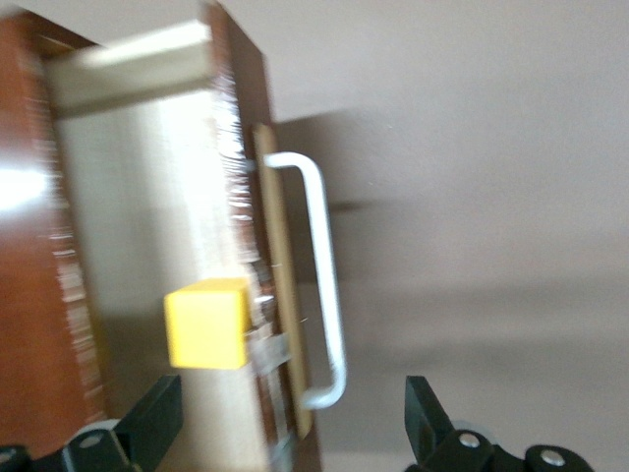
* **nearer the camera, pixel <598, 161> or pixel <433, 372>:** Pixel <598, 161>.
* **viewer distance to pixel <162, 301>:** 28.9 cm.
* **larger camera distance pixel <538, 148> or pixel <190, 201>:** Pixel <538, 148>.
